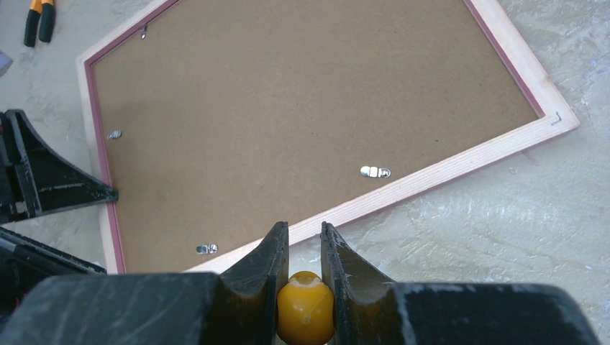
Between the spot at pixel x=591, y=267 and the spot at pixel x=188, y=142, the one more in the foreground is the spot at pixel x=591, y=267.
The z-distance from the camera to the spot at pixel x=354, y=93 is 27.7 cm.
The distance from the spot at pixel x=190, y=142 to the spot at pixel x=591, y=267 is 35.1 cm.
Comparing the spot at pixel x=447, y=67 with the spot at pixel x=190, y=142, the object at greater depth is the spot at pixel x=190, y=142.
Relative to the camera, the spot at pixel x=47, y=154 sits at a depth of 30.0 cm.
